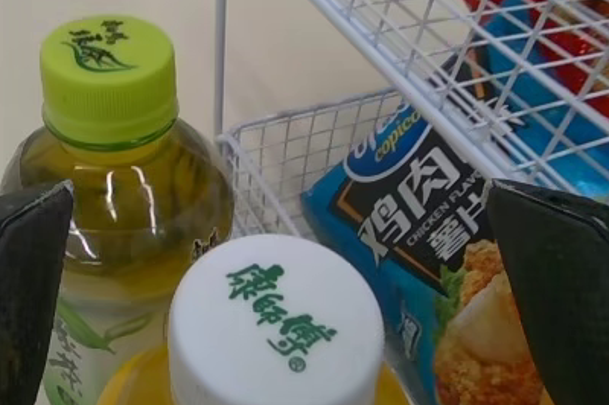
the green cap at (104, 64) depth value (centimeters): 13
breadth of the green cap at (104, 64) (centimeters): 3
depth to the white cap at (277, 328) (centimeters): 8
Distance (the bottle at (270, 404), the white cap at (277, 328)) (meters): 0.01
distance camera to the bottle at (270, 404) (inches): 3
